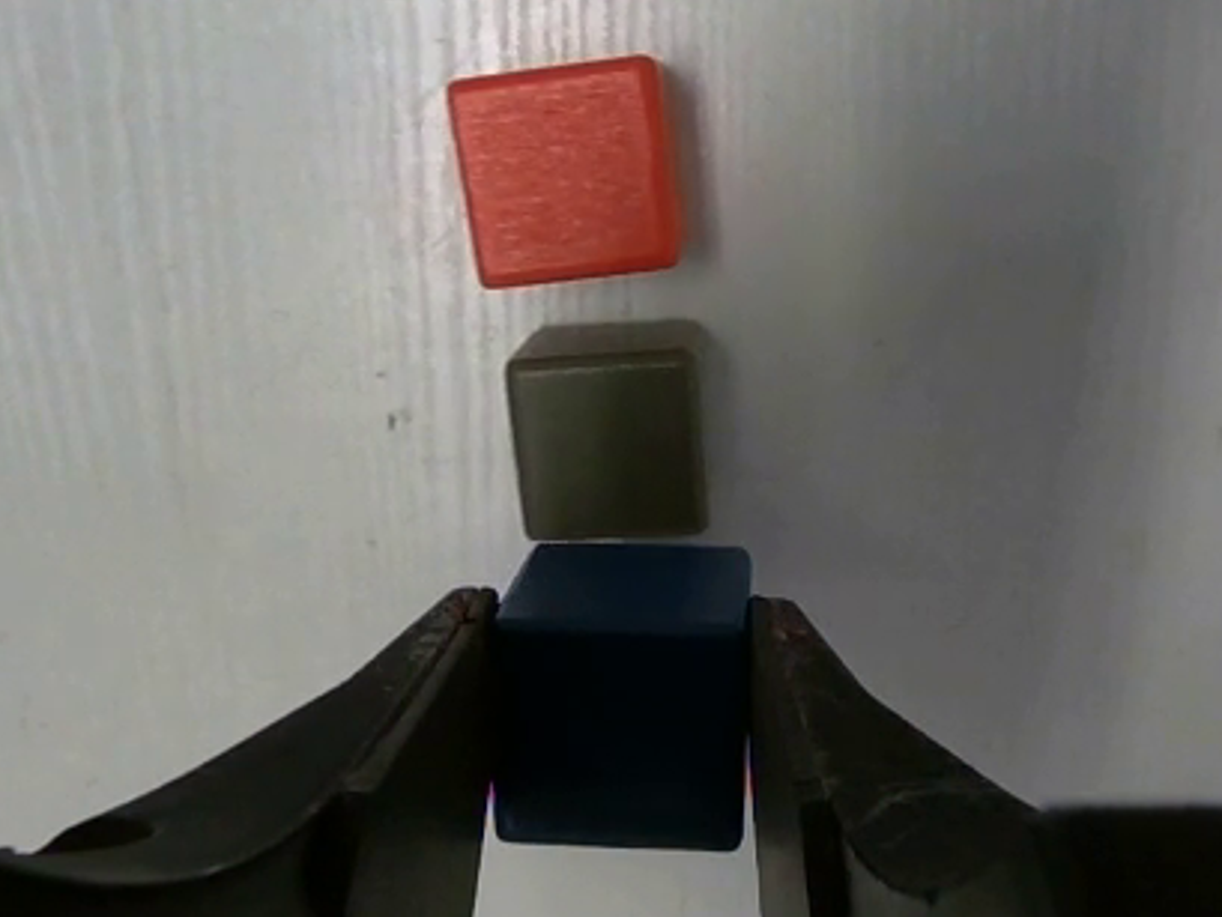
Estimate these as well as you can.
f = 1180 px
Not the length, the width: how wide is the red cube at (x=566, y=168), in millimeters?
=> 31
Which is nearer in depth, the red cube at (x=566, y=168) or the dark blue cube at (x=619, y=715)?
=> dark blue cube
depth of the dark brown cube at (x=608, y=431)
Use millimeters.
=> 177
